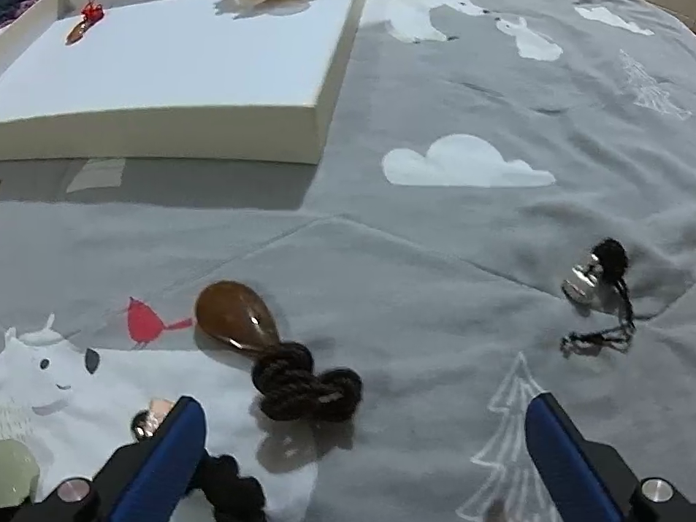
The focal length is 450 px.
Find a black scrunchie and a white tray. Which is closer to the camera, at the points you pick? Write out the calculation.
Black scrunchie: pixel (286, 381), depth ~ 13.7 cm
White tray: pixel (180, 71), depth ~ 25.4 cm
Comparison: 13.7 < 25.4
Answer: black scrunchie
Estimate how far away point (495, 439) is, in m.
0.14
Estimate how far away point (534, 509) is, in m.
0.13
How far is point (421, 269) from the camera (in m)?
0.18
